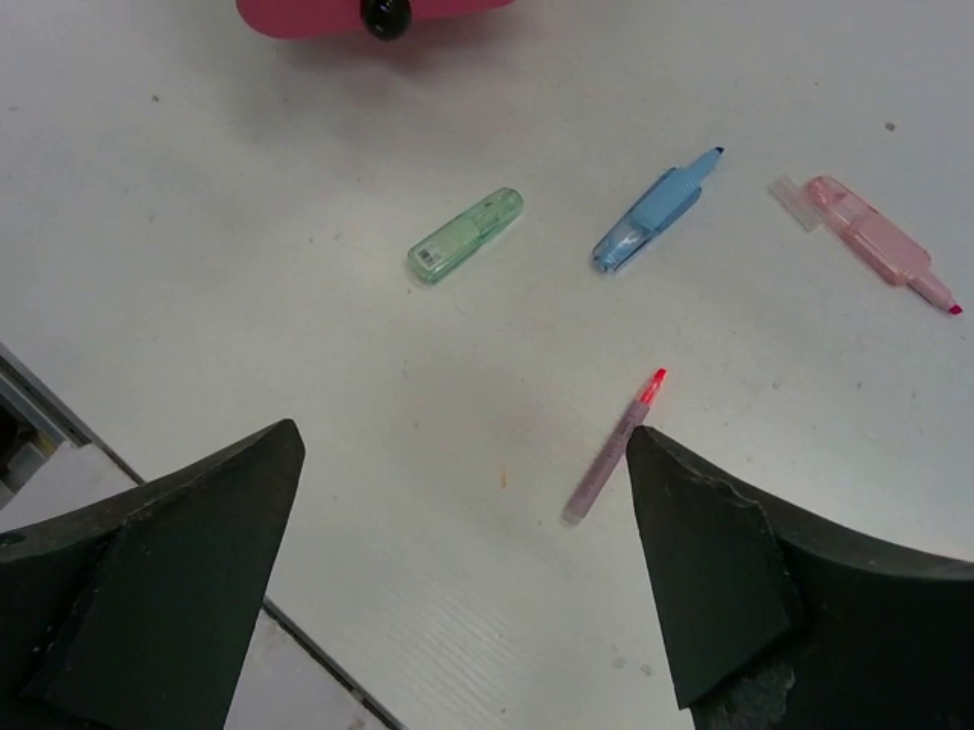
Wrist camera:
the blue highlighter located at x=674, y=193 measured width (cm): 3
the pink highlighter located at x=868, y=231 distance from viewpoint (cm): 36
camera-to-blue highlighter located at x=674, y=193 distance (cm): 38
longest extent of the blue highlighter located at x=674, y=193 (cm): 12
